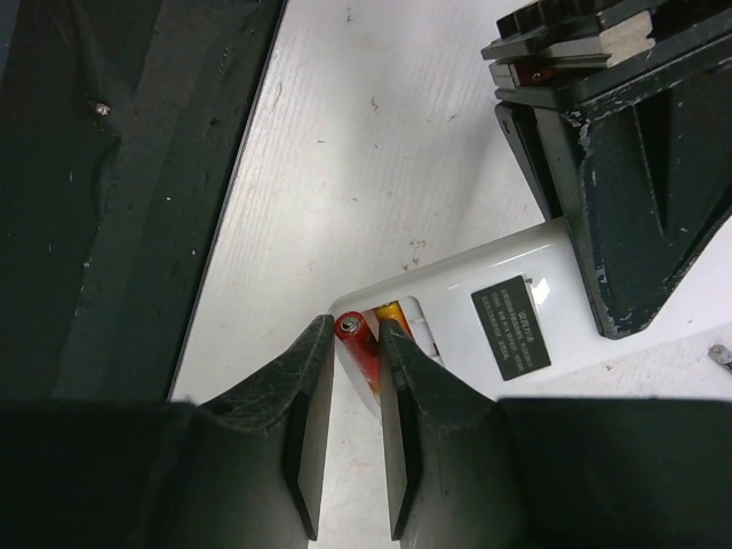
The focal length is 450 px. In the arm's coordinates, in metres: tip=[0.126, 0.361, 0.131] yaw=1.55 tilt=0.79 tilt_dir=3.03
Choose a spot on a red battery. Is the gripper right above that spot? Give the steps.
Red battery: pixel (351, 328)
Going straight down, the gripper lands at: (354, 329)
Offset right in the image ≈ -0.001 m
Offset up in the image ≈ 0.000 m
Image right, in the arm's axes = (cos(yaw), sin(yaw)) = (cos(1.55), sin(1.55)) = (0.021, 1.000)
Image up, in the arm's axes = (-sin(yaw), cos(yaw)) = (-1.000, 0.021)
Move = offset right · image right + offset up · image up = -0.001 · (0.021, 1.000) + 0.000 · (-1.000, 0.021) = (0.000, -0.001) m
Target = tip + move = (0.126, 0.361) + (0.000, -0.001) = (0.126, 0.360) m
Distance to move = √(0.000² + (-0.001)²) = 0.001 m
Lined up (within 0.02 m)? 0.001 < 0.02, so yes
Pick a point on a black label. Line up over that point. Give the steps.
Black label: pixel (504, 308)
Going straight down, the gripper lands at: (354, 329)
Offset right in the image ≈ 0.048 m
Offset up in the image ≈ 0.008 m
Image right, in the arm's axes = (cos(yaw), sin(yaw)) = (cos(1.55), sin(1.55)) = (0.021, 1.000)
Image up, in the arm's axes = (-sin(yaw), cos(yaw)) = (-1.000, 0.021)
Move = offset right · image right + offset up · image up = 0.048 · (0.021, 1.000) + 0.008 · (-1.000, 0.021) = (-0.007, 0.048) m
Target = tip + move = (0.126, 0.361) + (-0.007, 0.048) = (0.119, 0.409) m
Distance to move = √((-0.007)² + 0.048²) = 0.049 m
Already lined up (within 0.02 m)? 0.049 ≥ 0.02, so no
